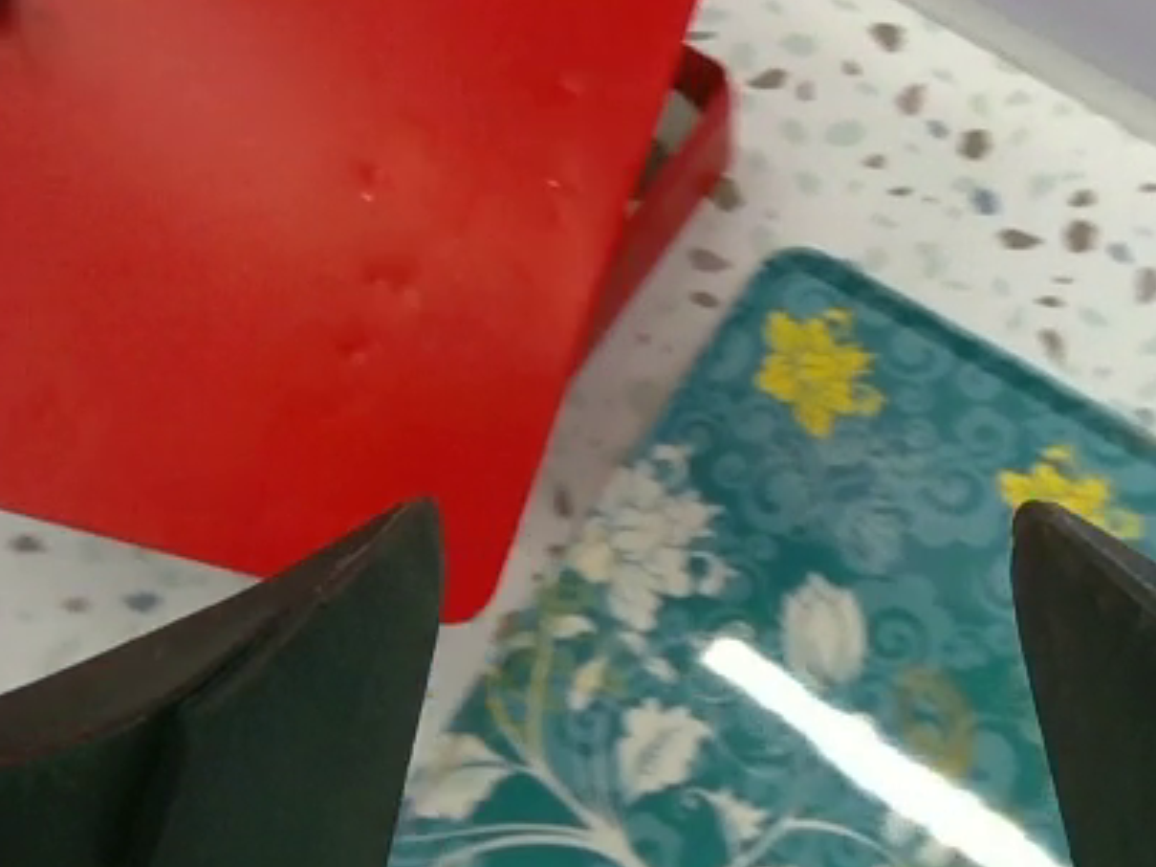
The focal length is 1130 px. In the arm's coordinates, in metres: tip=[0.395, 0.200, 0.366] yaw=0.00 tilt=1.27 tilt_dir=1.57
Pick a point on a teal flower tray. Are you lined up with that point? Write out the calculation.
Teal flower tray: pixel (730, 819)
Where the gripper would land, going straight down: (752, 759)
Error right in the image ~ -0.010 m
Error up in the image ~ -0.024 m
Image right, in the arm's axes = (cos(yaw), sin(yaw)) = (cos(0.00), sin(0.00)) = (1.000, 0.000)
Image up, in the arm's axes = (-sin(yaw), cos(yaw)) = (0.000, 1.000)
Move = error right * image right + error up * image up = -0.010 * (1.000, 0.000) + (-0.024) * (0.000, 1.000) = (-0.010, -0.024) m
New position = tip + move = (0.395, 0.200) + (-0.010, -0.024) = (0.385, 0.176) m
Distance to move = sqrt((-0.010)**2 + (-0.024)**2) = 0.026 m
Lined up (within 0.02 m)? 0.026 >= 0.02, so no
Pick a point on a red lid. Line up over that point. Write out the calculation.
Red lid: pixel (207, 245)
Where the gripper would land, going straight down: (752, 759)
Error right in the image ~ -0.129 m
Error up in the image ~ 0.097 m
Image right, in the arm's axes = (cos(yaw), sin(yaw)) = (cos(0.00), sin(0.00)) = (1.000, 0.000)
Image up, in the arm's axes = (-sin(yaw), cos(yaw)) = (0.000, 1.000)
Move = error right * image right + error up * image up = -0.129 * (1.000, 0.000) + 0.097 * (0.000, 1.000) = (-0.129, 0.097) m
New position = tip + move = (0.395, 0.200) + (-0.129, 0.097) = (0.266, 0.297) m
Distance to move = sqrt((-0.129)**2 + 0.097**2) = 0.161 m
Lined up before moving (within 0.02 m)? 0.161 >= 0.02, so no
